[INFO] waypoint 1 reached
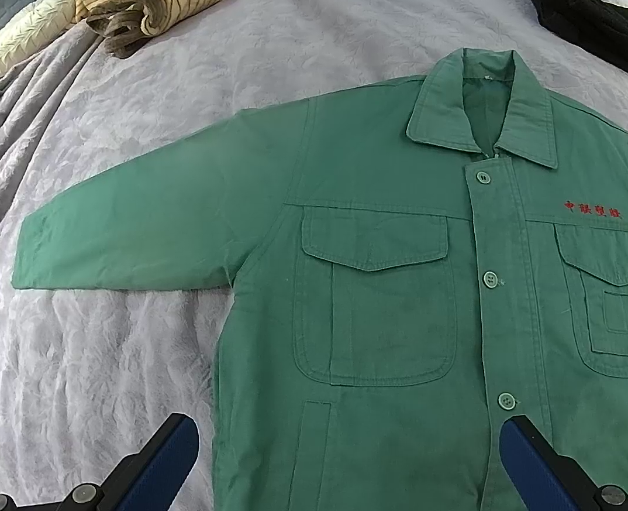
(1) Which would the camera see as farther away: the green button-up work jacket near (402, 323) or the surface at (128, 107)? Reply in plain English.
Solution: Between the green button-up work jacket near (402, 323) and the surface at (128, 107), the more distant from the lens is the surface at (128, 107).
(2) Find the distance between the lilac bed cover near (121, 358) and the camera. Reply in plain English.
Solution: The camera sees the lilac bed cover near (121, 358) at a depth of 348mm.
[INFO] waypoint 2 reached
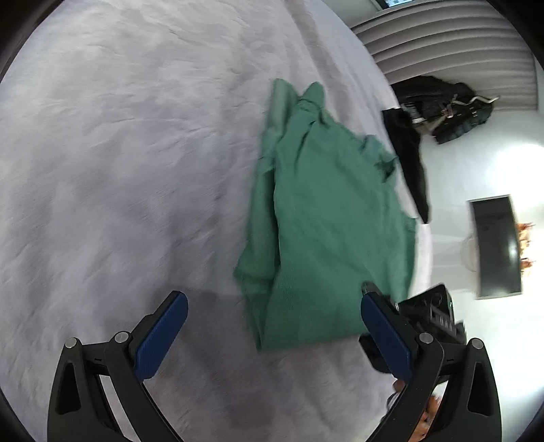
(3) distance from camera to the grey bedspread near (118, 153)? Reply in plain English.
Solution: Looking through the camera, the grey bedspread near (118, 153) is about 110mm away.
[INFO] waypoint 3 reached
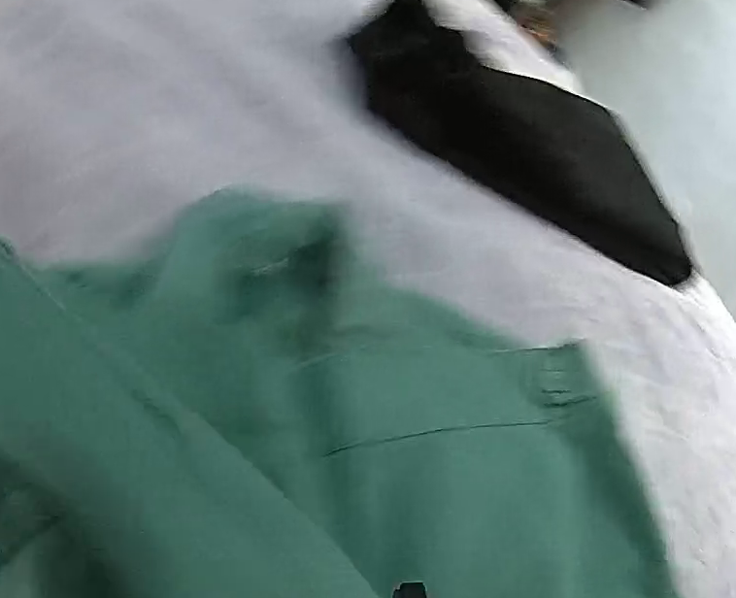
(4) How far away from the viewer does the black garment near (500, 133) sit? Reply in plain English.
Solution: The black garment near (500, 133) has a depth from the camera of 526mm.
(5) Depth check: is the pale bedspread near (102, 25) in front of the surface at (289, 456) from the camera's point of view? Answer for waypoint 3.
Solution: no
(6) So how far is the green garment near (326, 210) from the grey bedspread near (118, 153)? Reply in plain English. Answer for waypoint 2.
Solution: From the green garment near (326, 210) to the grey bedspread near (118, 153) it is 211mm.
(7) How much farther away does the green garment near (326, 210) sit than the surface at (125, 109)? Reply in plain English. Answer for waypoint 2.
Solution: The difference in camera distance, the green garment near (326, 210) minus the surface at (125, 109), is 119mm.
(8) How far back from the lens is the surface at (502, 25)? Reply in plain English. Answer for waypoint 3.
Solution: The camera sees the surface at (502, 25) at a depth of 964mm.
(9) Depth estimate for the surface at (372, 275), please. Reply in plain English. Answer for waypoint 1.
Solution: From where the picture was taken, the surface at (372, 275) is about 320mm away.
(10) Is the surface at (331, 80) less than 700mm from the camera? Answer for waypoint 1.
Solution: yes
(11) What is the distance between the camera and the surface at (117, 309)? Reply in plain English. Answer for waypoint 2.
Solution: From where the picture was taken, the surface at (117, 309) is about 98mm away.
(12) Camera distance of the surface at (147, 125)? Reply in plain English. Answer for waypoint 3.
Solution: Measured from the camera, the surface at (147, 125) is 402mm away.
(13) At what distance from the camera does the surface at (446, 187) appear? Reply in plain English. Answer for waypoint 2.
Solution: The distance from the camera to the surface at (446, 187) comes out to 1301mm.
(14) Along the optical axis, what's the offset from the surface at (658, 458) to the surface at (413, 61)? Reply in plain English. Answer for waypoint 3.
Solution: From the camera, the surface at (413, 61) is more distant than the surface at (658, 458) by 90mm.
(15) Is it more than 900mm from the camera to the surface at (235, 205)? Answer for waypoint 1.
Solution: no
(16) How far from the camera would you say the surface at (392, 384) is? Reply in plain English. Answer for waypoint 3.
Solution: The depth of the surface at (392, 384) is 319mm.
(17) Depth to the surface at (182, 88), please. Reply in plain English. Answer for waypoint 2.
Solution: The camera sees the surface at (182, 88) at a depth of 148mm.
